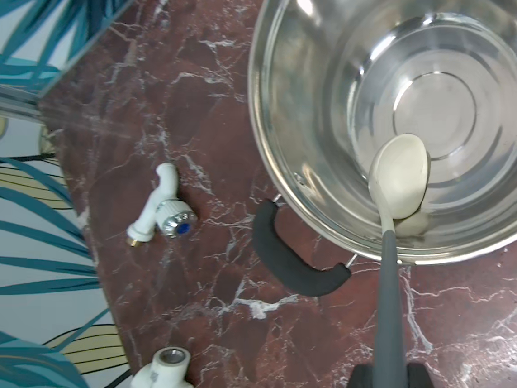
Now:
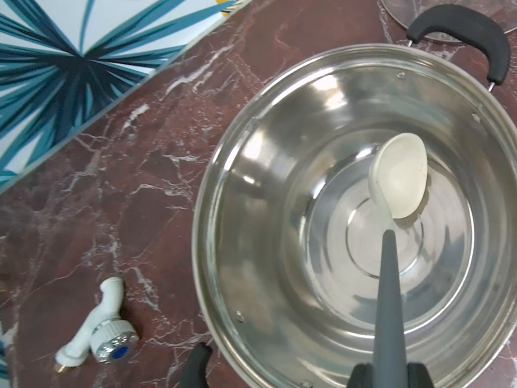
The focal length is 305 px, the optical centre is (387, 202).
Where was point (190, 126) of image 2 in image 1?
[223, 8]
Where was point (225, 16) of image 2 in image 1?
out of view
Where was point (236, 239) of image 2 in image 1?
[288, 105]
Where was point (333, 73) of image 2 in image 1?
out of view
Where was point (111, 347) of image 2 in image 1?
[174, 222]
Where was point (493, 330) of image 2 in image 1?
out of view
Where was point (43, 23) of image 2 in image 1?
out of view
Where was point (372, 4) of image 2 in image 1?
out of view
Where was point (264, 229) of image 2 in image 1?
[314, 100]
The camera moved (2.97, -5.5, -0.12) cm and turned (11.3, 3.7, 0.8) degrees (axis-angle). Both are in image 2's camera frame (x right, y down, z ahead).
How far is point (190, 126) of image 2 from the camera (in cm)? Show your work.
In image 1: (223, 8)
Lens distortion: small, but non-square pixels can throw off triangulation
Depth: about 42.1 cm
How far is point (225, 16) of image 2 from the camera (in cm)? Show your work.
In image 1: out of view, so can't triangulate
Depth: about 46.4 cm
